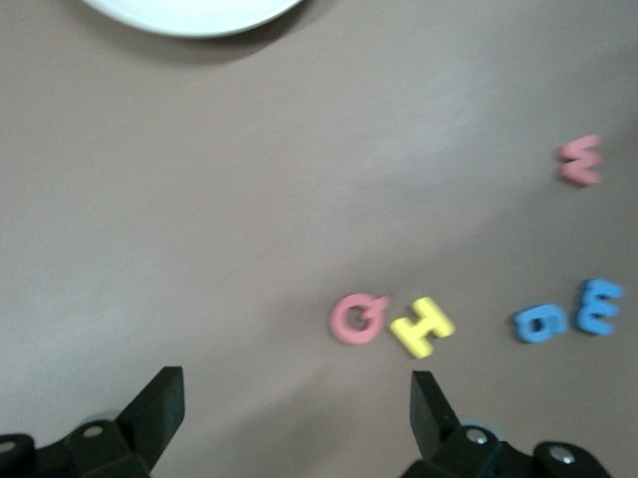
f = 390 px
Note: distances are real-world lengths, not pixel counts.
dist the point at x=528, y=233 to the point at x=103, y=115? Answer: Approximately 11.8 inches.
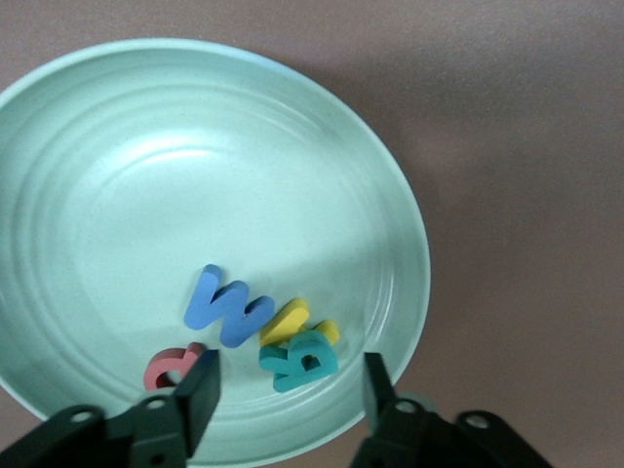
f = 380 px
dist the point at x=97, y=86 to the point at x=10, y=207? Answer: Approximately 2.6 inches.
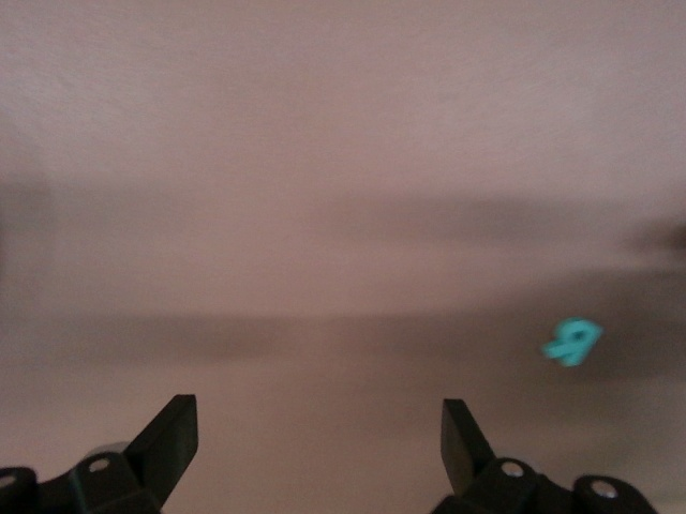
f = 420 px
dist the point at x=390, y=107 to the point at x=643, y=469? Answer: Approximately 14.3 inches.
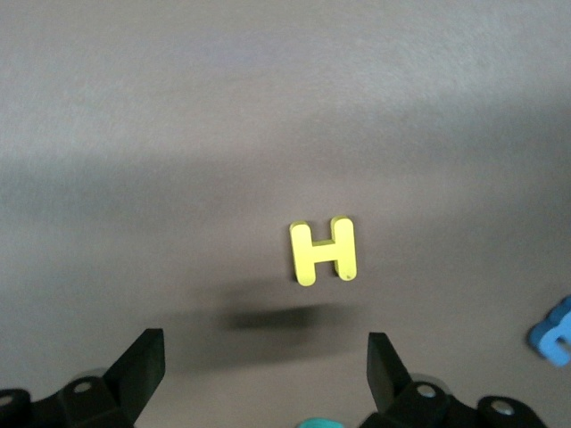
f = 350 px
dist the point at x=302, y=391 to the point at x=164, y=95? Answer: Approximately 6.6 inches.
